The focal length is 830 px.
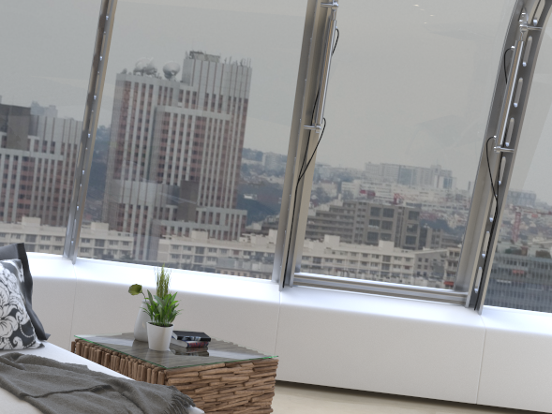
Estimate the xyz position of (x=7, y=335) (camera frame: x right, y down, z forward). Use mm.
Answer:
(-1410, 676, 4286)

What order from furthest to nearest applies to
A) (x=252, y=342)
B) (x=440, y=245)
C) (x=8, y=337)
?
(x=440, y=245), (x=252, y=342), (x=8, y=337)

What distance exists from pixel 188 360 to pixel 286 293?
67.2 inches

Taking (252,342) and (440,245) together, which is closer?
(252,342)

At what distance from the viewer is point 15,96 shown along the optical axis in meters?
5.99

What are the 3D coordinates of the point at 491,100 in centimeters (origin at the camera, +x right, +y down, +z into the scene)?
(160, -79, 630)

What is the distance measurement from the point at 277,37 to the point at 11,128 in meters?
2.08

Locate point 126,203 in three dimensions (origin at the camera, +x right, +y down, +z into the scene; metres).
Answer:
(-1.19, -0.03, 6.55)

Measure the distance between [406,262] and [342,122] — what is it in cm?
126

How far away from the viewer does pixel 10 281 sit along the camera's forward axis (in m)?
4.46

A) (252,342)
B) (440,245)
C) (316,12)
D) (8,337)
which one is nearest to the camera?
(8,337)

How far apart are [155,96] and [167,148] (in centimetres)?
42

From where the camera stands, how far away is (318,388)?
251 inches

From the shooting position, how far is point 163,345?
16.3 feet

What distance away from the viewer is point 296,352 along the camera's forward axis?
6.24 meters

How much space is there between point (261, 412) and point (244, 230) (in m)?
1.81

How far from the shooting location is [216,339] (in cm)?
556

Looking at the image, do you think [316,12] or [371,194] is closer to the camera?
[316,12]

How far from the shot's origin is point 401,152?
642 centimetres

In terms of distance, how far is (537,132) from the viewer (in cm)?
637

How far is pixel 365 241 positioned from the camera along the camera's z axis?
6.64 meters

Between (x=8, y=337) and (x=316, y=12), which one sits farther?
(x=316, y=12)

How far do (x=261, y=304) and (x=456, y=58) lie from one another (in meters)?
2.32
